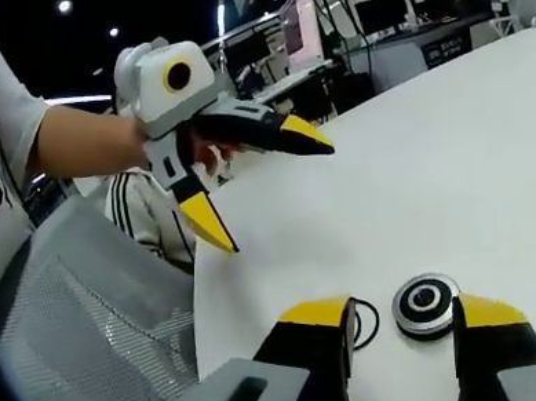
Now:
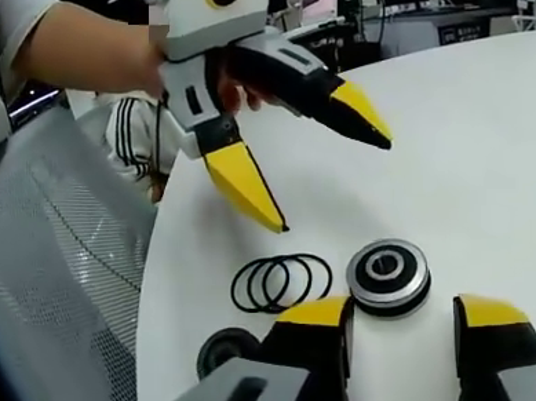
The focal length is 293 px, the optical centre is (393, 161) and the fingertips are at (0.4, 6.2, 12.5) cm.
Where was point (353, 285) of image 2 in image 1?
[398, 318]
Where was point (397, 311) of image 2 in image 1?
[436, 335]
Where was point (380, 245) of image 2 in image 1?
[418, 281]
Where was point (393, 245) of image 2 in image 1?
[428, 279]
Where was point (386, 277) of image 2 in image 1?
[426, 308]
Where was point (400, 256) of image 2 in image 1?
[436, 288]
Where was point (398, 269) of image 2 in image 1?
[436, 299]
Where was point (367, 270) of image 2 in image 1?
[409, 304]
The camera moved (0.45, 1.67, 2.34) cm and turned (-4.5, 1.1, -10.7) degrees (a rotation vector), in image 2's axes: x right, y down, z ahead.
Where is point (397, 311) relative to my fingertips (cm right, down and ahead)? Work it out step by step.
In image 1: (436, 335)
Lens distortion: too large to triangulate
Estimated depth ≈ 13.1 cm
Right of the camera ≈ 0.2 cm
Down from the camera ≈ 7.4 cm
From the fingertips = (right, down, depth) - fingertips = (0.2, 7.4, 13.1) - (0.4, 6.2, 12.5) = (-0.2, 1.2, 0.6) cm
Between the fingers? maybe
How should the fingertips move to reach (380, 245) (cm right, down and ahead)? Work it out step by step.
In image 1: (418, 281)
Lens distortion: too large to triangulate
Estimated depth ≈ 15.4 cm
Right of the camera ≈ -0.7 cm
Down from the camera ≈ 4.6 cm
From the fingertips = (right, down, depth) - fingertips = (-0.7, 4.6, 15.4) - (0.4, 6.2, 12.5) = (-1.1, -1.6, 2.9) cm
Between the fingers? no
